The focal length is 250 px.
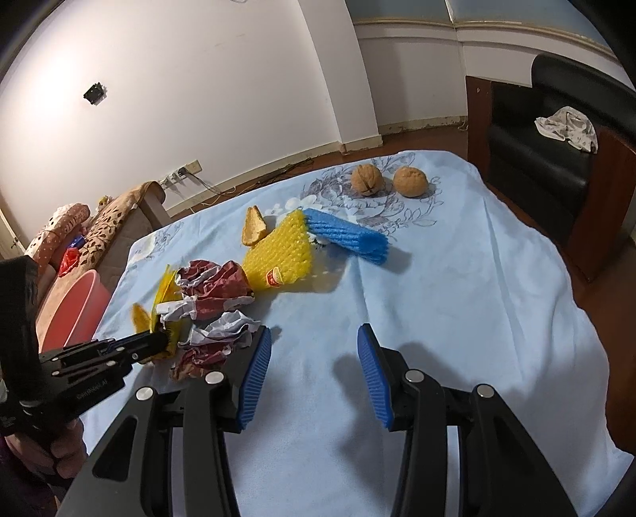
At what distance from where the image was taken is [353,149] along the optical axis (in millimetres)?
1547

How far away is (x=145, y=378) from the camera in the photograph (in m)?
0.177

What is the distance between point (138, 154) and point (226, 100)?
768mm

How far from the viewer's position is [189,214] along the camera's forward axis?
5.296 feet

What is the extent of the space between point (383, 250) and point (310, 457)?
0.155m

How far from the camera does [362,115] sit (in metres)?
1.381

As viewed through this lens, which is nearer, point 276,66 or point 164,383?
point 164,383

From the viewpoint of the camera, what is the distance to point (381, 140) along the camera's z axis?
4.987 feet

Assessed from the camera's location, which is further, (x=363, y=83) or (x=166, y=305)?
(x=363, y=83)

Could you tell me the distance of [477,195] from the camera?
0.204 metres

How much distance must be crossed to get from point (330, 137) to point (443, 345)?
1750mm

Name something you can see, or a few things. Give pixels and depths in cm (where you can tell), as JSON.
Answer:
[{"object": "patterned sofa", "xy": [111, 222], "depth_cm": 60.8}, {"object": "black armchair", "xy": [548, 158]}, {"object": "yellow foam net", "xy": [282, 250]}, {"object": "light blue tablecloth", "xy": [456, 298], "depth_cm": 15.3}, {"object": "blue foam net", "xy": [346, 235]}]

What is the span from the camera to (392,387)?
72 millimetres

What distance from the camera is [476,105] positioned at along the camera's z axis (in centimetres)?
76.7

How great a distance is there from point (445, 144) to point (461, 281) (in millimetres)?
1746

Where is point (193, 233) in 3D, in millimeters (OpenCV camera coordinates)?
(-175, -52, 315)

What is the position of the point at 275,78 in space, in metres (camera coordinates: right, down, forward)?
(-0.262, -1.231, 1.210)

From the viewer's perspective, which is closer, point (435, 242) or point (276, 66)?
point (435, 242)
